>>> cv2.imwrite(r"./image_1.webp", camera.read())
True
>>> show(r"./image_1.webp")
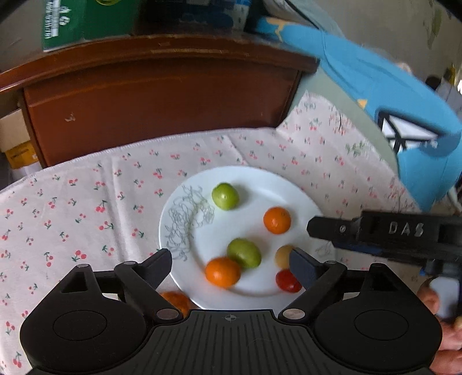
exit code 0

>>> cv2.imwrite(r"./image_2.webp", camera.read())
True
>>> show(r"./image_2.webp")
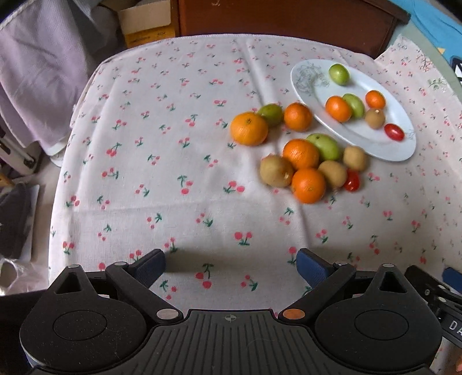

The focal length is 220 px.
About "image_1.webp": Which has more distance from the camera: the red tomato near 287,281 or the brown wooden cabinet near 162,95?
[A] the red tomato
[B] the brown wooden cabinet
[B]
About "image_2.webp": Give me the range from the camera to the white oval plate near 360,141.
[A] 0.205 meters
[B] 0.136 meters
[A]
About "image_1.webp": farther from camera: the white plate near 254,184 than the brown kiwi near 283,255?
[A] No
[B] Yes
[B]
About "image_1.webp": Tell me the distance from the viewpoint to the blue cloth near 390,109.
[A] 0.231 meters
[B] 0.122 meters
[A]
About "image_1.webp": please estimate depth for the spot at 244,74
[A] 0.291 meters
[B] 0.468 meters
[A]
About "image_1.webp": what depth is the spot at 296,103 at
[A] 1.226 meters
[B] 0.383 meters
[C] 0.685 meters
[B]
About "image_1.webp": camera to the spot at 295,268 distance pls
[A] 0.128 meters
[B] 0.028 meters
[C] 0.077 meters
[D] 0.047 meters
[A]
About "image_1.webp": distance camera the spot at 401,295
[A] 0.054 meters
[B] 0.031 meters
[A]
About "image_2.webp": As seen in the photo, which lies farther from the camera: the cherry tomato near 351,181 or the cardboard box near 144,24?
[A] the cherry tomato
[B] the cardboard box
[B]
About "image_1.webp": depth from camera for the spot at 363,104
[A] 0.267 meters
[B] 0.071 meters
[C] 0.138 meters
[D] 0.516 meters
[A]
